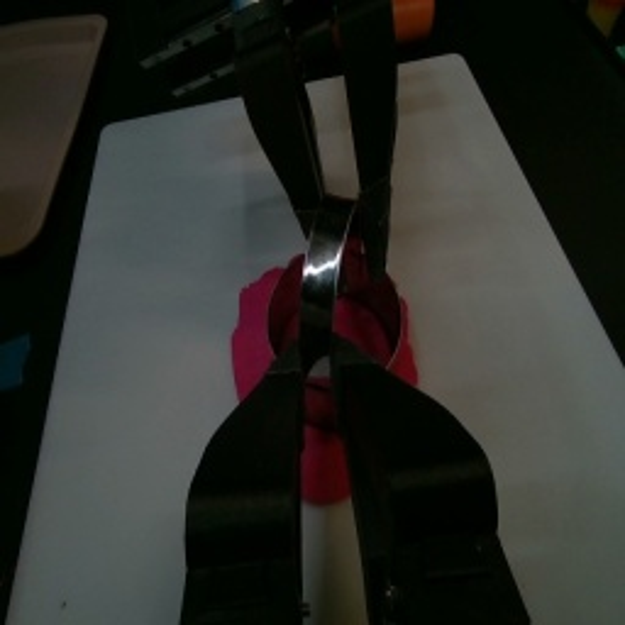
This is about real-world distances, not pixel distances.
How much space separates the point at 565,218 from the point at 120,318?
223mm

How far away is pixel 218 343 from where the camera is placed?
0.173 metres

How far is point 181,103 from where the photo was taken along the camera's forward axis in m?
0.234

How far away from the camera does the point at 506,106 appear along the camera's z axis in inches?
8.84

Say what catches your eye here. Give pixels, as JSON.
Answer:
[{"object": "pink-red dough", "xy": [264, 343]}]

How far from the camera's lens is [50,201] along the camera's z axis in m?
0.205

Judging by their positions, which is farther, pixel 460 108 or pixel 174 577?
pixel 460 108

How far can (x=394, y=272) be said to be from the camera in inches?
7.18

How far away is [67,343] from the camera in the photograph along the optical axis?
0.176 metres

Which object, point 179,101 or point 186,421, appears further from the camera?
point 179,101

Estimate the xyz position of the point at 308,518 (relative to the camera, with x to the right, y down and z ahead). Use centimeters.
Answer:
(-0.2, 5.7, 14.5)

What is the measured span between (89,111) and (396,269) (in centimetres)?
20.3

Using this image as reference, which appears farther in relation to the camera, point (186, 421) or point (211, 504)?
point (186, 421)

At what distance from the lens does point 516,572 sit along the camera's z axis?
134 mm

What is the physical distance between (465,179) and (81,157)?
217 mm

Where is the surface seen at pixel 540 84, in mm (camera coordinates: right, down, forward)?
(138, -107, 231)

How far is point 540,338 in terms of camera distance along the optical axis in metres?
0.168

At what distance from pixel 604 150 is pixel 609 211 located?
0.112ft
